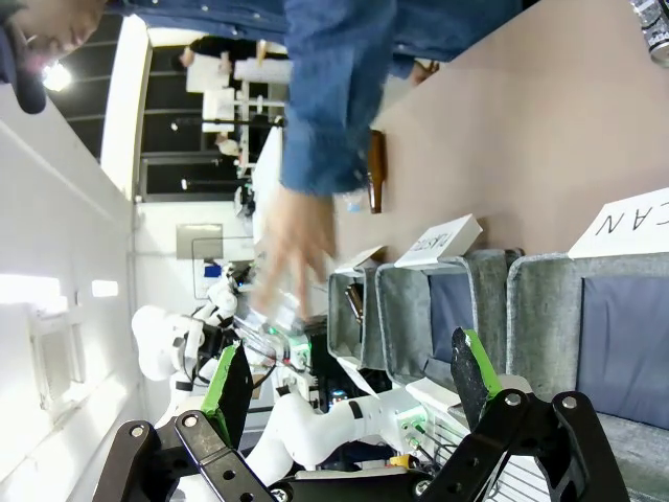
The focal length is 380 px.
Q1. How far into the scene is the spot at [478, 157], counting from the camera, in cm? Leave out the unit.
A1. 56

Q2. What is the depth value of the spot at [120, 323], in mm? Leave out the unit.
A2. 4117

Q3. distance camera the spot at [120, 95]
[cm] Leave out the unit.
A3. 518

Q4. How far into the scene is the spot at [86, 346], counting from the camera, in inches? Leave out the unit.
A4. 115

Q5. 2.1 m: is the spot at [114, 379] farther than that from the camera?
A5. Yes.

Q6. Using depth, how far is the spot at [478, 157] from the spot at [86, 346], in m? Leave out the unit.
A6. 3.62

